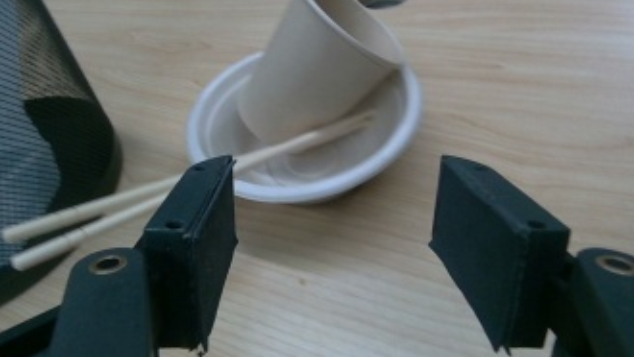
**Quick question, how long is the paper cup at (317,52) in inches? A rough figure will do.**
3

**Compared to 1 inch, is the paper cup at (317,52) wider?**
yes

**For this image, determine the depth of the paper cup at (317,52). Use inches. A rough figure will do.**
8

